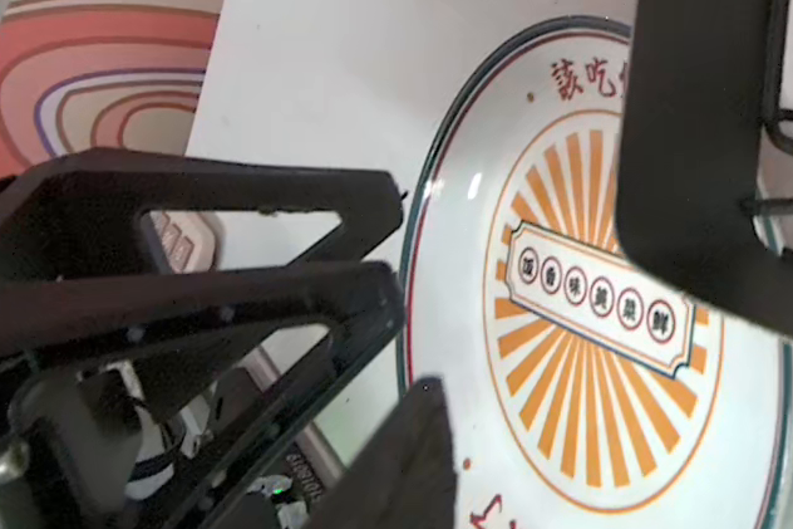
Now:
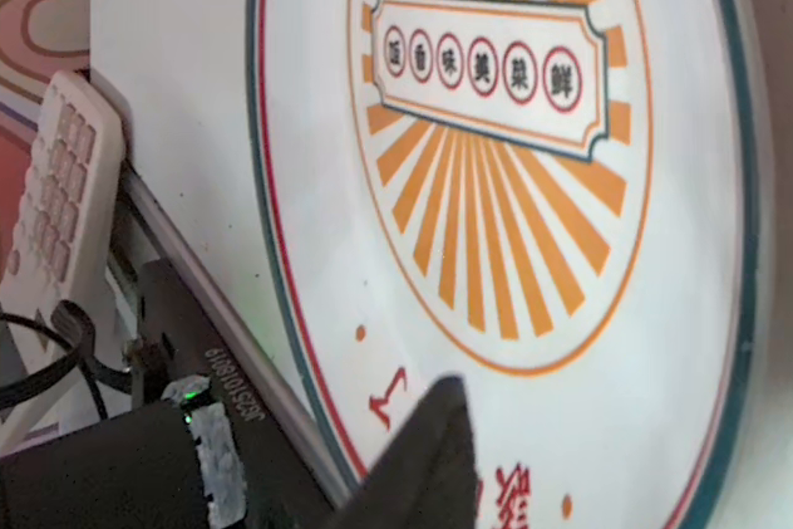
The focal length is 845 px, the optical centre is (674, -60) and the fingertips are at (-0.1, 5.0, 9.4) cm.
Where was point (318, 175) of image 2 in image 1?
[447, 339]
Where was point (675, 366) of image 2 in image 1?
[720, 520]
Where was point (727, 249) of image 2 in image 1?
[764, 453]
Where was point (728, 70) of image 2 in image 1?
[779, 346]
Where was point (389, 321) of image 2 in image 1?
[492, 457]
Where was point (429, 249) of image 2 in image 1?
[534, 412]
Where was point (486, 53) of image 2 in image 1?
[605, 288]
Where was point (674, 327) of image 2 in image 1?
[722, 496]
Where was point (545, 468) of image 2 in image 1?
out of view
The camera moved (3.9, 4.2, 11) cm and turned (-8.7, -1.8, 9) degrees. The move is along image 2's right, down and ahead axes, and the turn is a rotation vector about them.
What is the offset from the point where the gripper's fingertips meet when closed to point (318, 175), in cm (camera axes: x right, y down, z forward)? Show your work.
Match in image 1: (447, 339)
Lens distortion: small
With the camera's turn undone = (447, 339) rotated by (8.7, 1.8, -9) degrees = (539, 216)
Shift in x = 539 − 318 = 221 px
Pixels from centre = 539 − 674 = -135 px
Depth = (focal length × move right − pixels from centre × move ahead) / shift = (845 × 3.9 − (-135) × 11) / 221 = (3295.5 − (-1485)) / 221 = 4780.5 / 221 = 21.6 cm
Right of the camera ≈ -9.1 cm
Down from the camera ≈ 5.6 cm
From the fingertips = (right, down, depth) − fingertips = (-9.1, 5.6, 21.6) − (-0.1, 5.0, 9.4) = (-9.0, 0.6, 12.2) cm
Would the fingertips close on that exact spot? no
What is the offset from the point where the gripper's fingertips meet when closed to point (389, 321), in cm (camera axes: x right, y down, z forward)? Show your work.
Match in image 1: (492, 457)
Lens distortion: small
With the camera's turn undone = (492, 457) rotated by (8.7, 1.8, -9) degrees = (599, 311)
Shift in x = 599 − 389 = 210 px
Pixels from centre = 599 − 674 = -75 px
Depth = (focal length × move right − pixels from centre × move ahead) / shift = (845 × 3.9 − (-75) × 11) / 210 = (3295.5 − (-825)) / 210 = 4120.5 / 210 = 19.6 cm
Right of the camera ≈ -6.6 cm
Down from the camera ≈ 8.2 cm
From the fingertips = (right, down, depth) − fingertips = (-6.6, 8.2, 19.6) − (-0.1, 5.0, 9.4) = (-6.5, 3.2, 10.2) cm
Would the fingertips close on that exact spot? no
